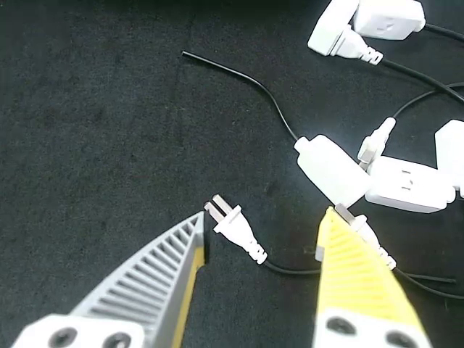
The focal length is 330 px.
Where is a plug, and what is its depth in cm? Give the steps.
Pixel: (388, 19)
Opposite edges: (354, 19), (425, 19)
Apparent size = 425 − 354 = 71 px
Actual size ≈ 5.7 cm
Depth = focal length × actual size / apparent size = 330 × 5.7 / 71 = 26.5 cm
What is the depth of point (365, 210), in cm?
23.7
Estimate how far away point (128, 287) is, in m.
0.090
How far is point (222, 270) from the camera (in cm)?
21.9
